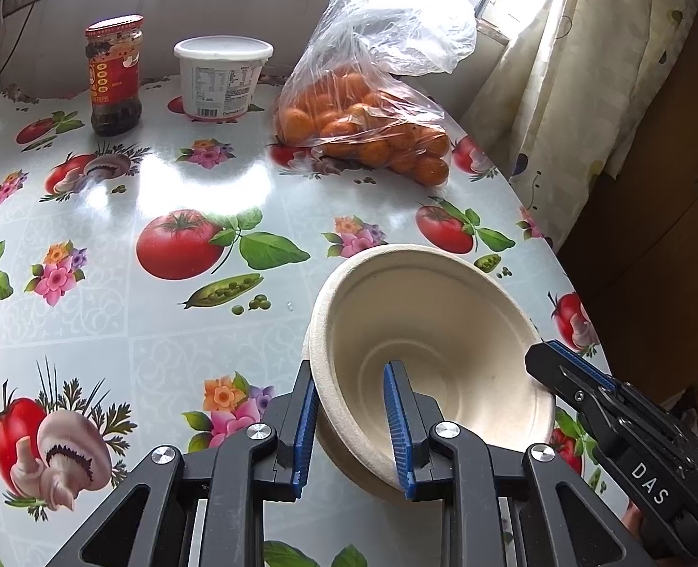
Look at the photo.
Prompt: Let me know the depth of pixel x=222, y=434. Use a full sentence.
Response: Pixel x=222, y=434 appears at a camera distance of 6 inches.

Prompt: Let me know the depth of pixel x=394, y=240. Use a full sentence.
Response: Pixel x=394, y=240 appears at a camera distance of 11 inches.

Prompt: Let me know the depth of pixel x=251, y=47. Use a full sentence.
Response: Pixel x=251, y=47 appears at a camera distance of 11 inches.

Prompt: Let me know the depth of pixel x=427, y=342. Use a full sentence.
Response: Pixel x=427, y=342 appears at a camera distance of 7 inches.

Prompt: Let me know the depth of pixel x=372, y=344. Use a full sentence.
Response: Pixel x=372, y=344 appears at a camera distance of 7 inches.

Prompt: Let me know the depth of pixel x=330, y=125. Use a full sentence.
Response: Pixel x=330, y=125 appears at a camera distance of 12 inches.

